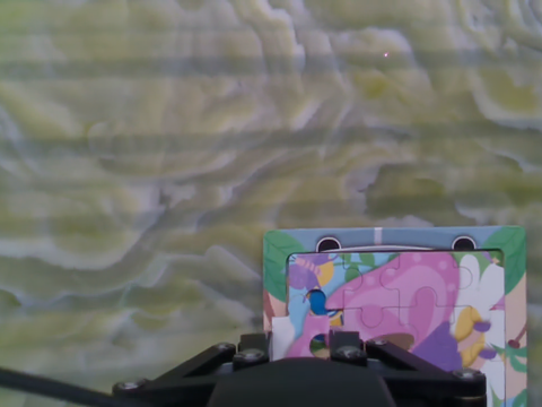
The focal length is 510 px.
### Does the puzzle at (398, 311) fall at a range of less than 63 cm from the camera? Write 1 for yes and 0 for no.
1

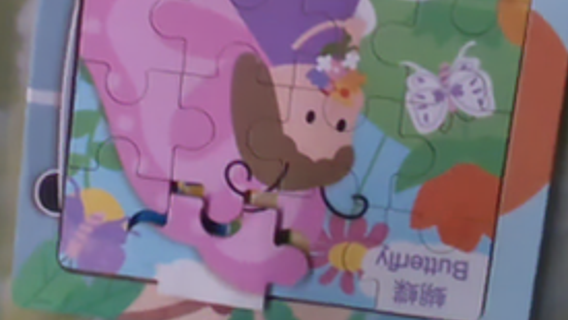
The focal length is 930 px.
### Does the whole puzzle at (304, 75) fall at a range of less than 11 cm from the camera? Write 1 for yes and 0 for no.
0

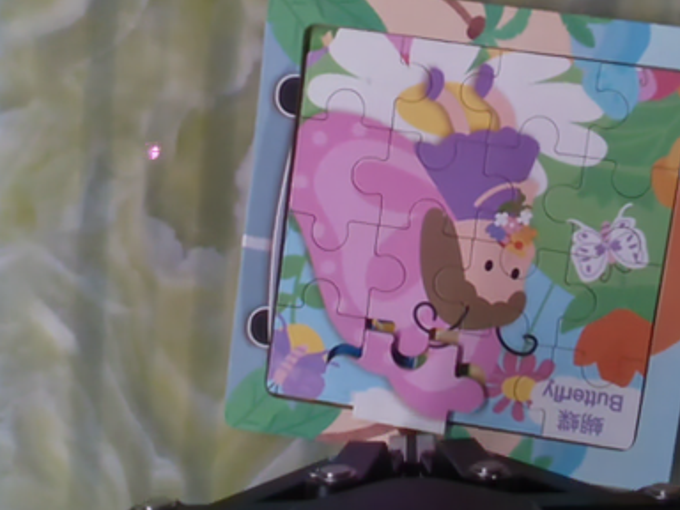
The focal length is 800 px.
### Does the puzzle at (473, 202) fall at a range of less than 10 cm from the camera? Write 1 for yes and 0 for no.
0

